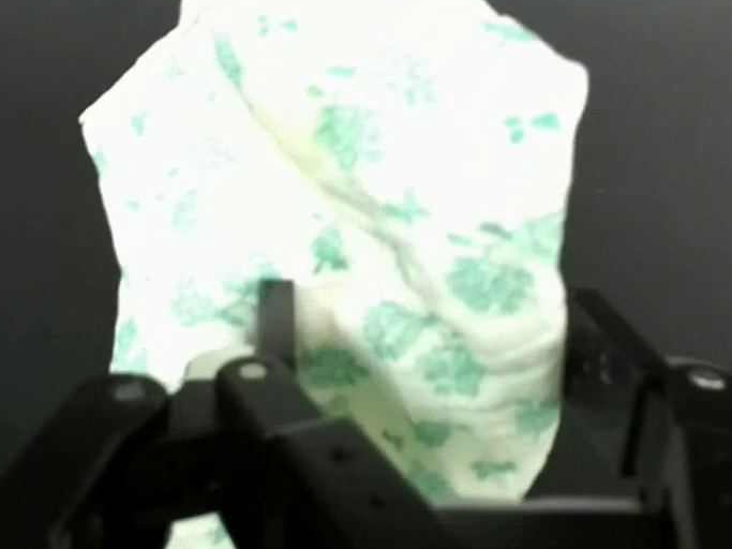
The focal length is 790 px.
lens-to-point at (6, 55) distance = 32.1 centimeters
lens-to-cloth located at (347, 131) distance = 14.8 centimeters
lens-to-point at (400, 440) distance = 17.1 centimeters
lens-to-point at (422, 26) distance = 14.8 centimeters
